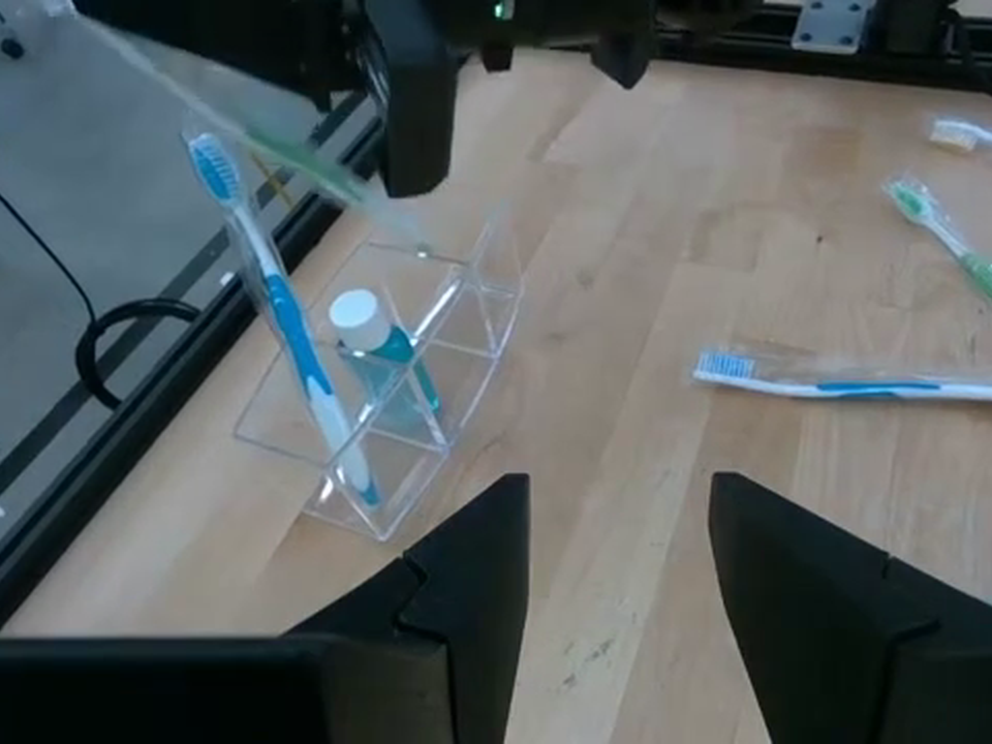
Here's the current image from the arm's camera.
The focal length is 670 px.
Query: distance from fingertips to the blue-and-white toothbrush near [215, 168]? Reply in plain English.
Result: About 21.7 cm.
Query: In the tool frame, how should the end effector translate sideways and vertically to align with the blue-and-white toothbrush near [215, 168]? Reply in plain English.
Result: Go 13.7 cm left and 4.4 cm up.
